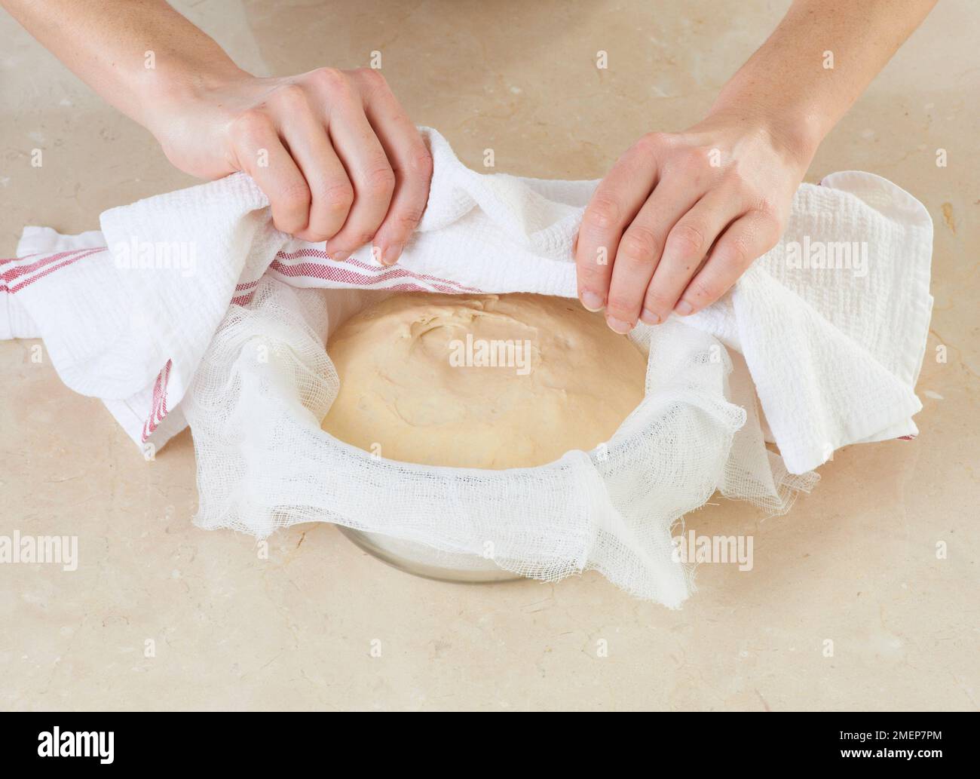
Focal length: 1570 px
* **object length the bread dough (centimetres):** 16
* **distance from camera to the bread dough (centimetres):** 85
